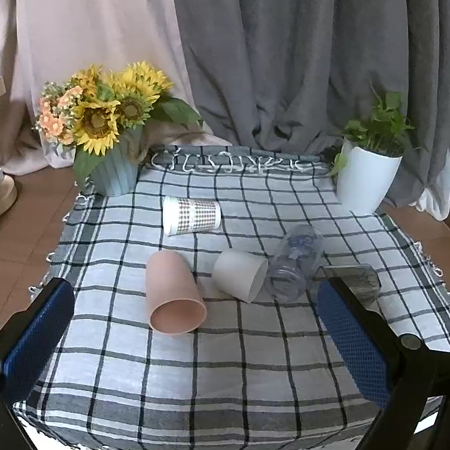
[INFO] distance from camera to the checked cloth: 30 cm
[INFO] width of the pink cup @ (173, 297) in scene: 6 cm
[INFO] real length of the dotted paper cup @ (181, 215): 10 cm
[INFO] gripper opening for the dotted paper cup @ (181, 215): 6 cm
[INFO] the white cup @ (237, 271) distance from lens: 38 cm
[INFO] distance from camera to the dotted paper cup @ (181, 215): 49 cm
